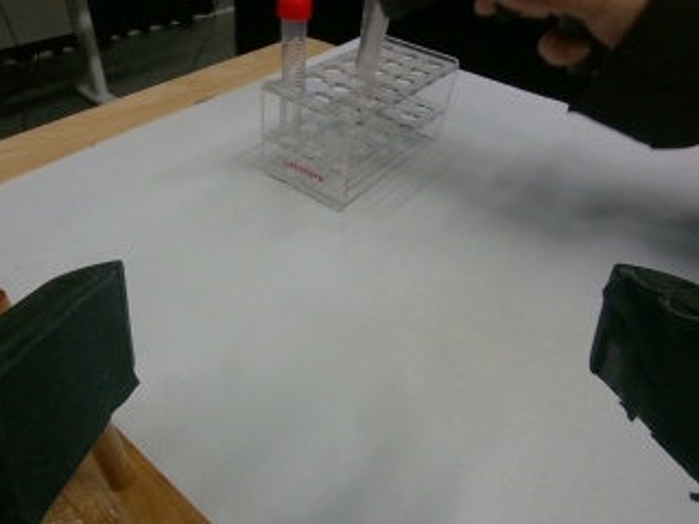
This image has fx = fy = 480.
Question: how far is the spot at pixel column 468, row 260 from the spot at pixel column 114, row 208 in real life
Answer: About 0.248m.

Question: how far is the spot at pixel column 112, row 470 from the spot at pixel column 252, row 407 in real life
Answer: About 0.071m.

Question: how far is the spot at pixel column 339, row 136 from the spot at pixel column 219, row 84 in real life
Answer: About 0.264m.

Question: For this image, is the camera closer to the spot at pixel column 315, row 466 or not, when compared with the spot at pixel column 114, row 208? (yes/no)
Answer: Yes.

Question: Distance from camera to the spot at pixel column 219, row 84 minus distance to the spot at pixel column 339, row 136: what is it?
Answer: About 0.192m.

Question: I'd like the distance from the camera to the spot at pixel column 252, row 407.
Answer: About 0.227m.

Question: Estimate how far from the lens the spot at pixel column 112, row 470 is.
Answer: About 0.170m.

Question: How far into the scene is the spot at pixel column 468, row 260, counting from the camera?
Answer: About 0.327m.

